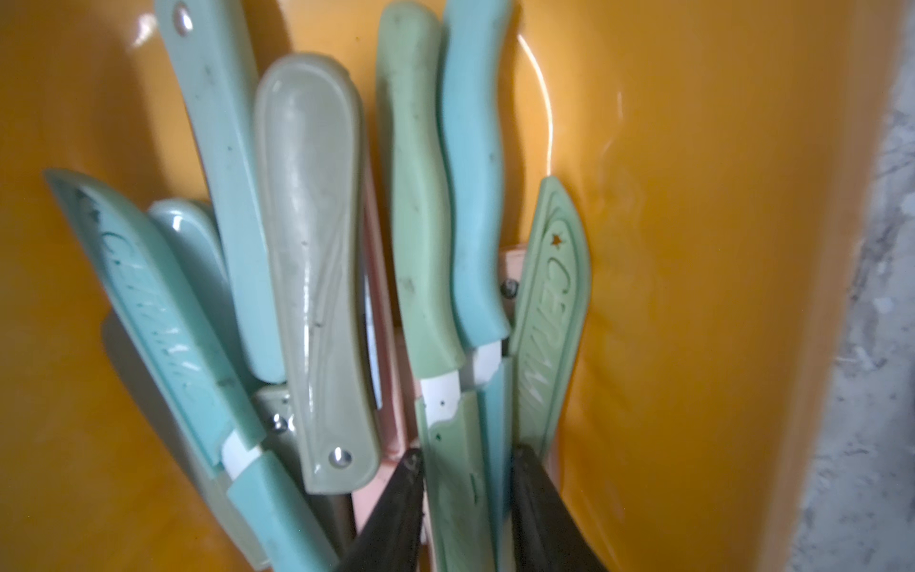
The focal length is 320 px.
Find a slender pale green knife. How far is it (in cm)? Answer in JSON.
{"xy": [554, 296], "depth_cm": 8.5}
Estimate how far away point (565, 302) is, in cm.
8.5
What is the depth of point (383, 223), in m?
0.084
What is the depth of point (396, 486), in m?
0.077
